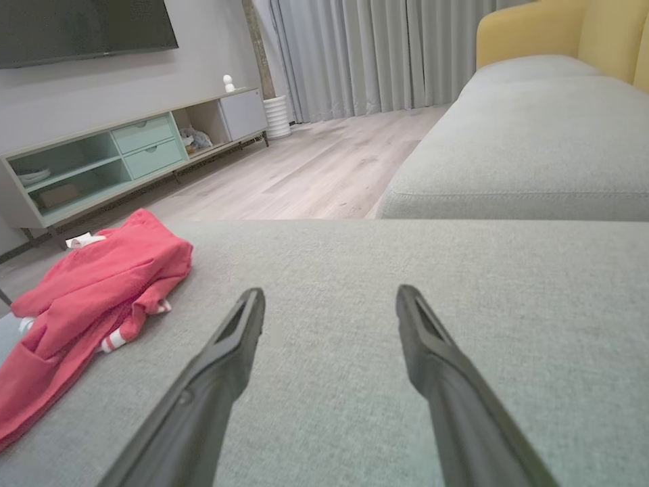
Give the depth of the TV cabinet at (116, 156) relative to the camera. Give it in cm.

The camera is 190.7 cm from the TV cabinet at (116, 156).

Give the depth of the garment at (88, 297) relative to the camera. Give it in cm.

The camera is 27.2 cm from the garment at (88, 297).

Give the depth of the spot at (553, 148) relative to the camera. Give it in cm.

The camera is 53.7 cm from the spot at (553, 148).

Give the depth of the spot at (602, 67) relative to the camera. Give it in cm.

The camera is 140.9 cm from the spot at (602, 67).

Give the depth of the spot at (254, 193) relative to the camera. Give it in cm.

The camera is 189.8 cm from the spot at (254, 193).

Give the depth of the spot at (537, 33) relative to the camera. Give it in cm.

The camera is 215.0 cm from the spot at (537, 33).

